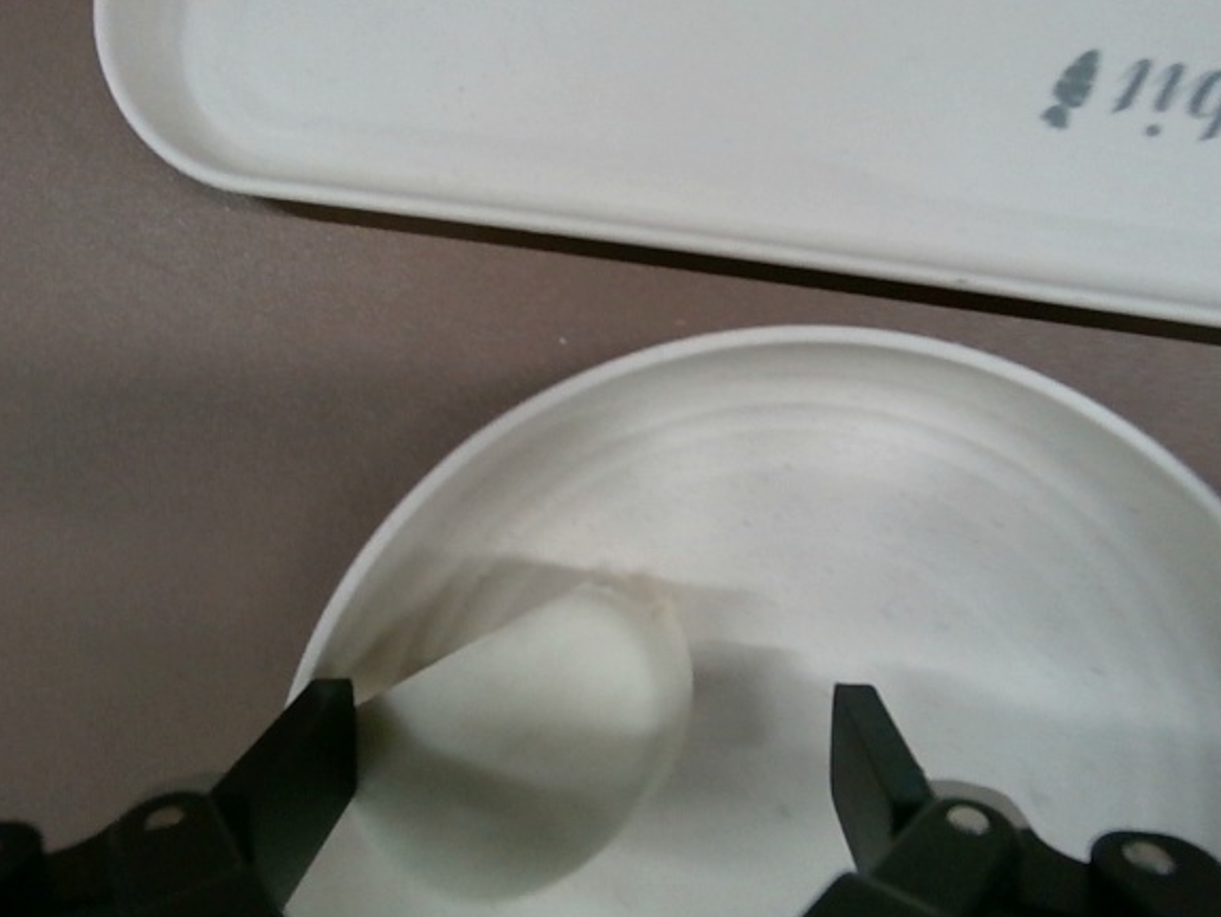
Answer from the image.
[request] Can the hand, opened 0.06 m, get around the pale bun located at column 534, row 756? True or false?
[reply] True
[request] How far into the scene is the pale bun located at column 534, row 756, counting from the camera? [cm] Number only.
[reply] 14.1
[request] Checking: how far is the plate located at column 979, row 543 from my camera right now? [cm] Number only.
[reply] 16.6
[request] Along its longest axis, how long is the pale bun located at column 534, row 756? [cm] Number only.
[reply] 6.4
